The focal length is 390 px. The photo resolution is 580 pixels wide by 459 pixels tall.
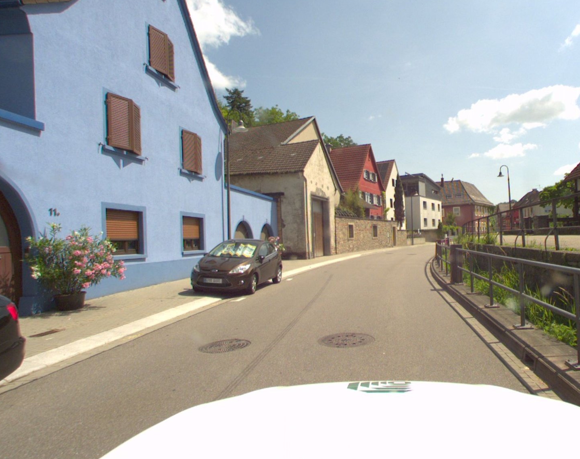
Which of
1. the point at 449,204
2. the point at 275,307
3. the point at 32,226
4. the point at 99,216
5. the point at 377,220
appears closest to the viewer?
the point at 275,307

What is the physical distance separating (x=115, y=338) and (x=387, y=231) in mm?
35714

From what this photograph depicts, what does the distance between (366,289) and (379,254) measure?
18.9m

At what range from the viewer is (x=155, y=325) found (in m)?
7.82

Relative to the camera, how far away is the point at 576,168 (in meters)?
24.9

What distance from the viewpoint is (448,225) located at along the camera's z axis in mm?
67586

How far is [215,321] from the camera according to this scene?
772 centimetres

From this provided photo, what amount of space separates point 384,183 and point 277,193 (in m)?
26.3

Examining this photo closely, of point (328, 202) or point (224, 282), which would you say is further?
point (328, 202)

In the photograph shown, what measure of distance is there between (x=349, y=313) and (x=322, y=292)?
327cm

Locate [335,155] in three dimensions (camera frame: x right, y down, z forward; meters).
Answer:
(5.60, -8.45, 45.17)

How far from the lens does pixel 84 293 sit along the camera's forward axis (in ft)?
32.8

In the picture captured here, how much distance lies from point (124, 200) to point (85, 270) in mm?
3389

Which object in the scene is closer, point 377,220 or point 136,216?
point 136,216

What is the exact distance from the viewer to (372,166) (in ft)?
145

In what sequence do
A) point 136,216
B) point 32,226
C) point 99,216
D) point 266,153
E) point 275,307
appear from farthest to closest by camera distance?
point 266,153
point 136,216
point 99,216
point 32,226
point 275,307

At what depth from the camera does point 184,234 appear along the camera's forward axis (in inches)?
605

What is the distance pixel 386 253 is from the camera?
3076cm

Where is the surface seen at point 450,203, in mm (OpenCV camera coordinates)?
(32399, -5228, 73661)

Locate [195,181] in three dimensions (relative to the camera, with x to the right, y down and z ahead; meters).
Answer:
(-3.37, -1.80, 16.08)

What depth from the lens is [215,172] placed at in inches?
697

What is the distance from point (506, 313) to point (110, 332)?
21.6ft

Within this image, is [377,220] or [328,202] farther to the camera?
[377,220]
